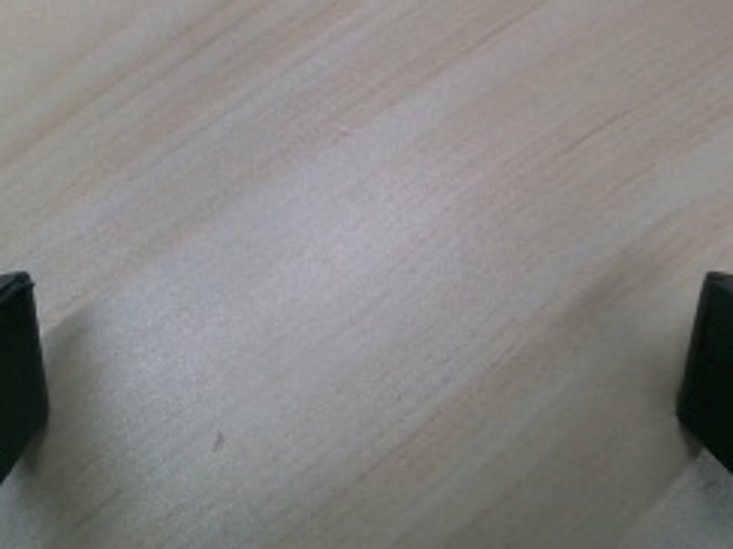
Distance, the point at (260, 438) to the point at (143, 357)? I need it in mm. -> The direct distance between the point at (260, 438) and the point at (143, 357) works out to 21 mm.
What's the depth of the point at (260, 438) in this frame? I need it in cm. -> Measured from the camera, the point at (260, 438) is 9.4 cm away.
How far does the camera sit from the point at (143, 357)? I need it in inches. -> The camera sees the point at (143, 357) at a depth of 3.8 in.
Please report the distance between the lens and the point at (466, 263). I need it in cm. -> The point at (466, 263) has a depth from the camera of 10.6 cm.
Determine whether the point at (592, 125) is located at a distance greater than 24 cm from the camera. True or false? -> false
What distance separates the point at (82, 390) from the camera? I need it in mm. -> Measured from the camera, the point at (82, 390) is 93 mm away.
